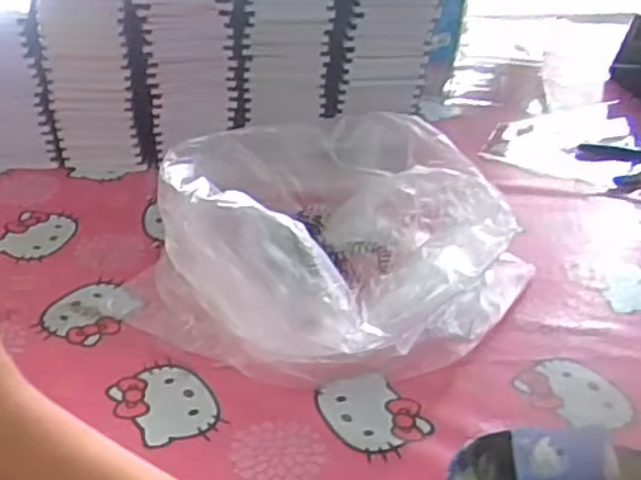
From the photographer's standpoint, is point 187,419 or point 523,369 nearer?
point 187,419

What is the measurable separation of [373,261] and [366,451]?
227 millimetres

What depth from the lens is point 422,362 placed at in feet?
1.972

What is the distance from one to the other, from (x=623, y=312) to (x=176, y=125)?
1.590ft

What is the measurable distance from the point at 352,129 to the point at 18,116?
0.368 m

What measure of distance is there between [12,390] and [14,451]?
0.022 m

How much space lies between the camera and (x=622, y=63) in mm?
1119

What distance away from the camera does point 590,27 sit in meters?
1.238

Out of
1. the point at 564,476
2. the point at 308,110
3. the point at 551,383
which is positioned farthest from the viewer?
the point at 308,110

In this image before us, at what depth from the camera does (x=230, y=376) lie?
23.13 inches

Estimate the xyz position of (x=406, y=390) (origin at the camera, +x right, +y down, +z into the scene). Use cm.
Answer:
(6.8, 12.0, 59.7)

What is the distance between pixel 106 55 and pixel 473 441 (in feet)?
1.735

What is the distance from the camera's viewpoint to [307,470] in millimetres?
520

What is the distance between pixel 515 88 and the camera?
1.272m

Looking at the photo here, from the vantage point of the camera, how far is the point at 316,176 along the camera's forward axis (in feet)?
2.424

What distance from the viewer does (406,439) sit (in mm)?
550

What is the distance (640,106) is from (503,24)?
1.262ft

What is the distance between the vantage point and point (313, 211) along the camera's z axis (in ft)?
2.461

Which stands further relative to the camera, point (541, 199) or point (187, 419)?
point (541, 199)

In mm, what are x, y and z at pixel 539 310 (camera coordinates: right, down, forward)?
(195, 64, 689)

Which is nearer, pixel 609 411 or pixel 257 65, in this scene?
pixel 609 411

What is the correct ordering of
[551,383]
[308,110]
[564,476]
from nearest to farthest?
[564,476]
[551,383]
[308,110]

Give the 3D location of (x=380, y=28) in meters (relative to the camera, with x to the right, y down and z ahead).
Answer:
(0.060, -0.216, 0.793)
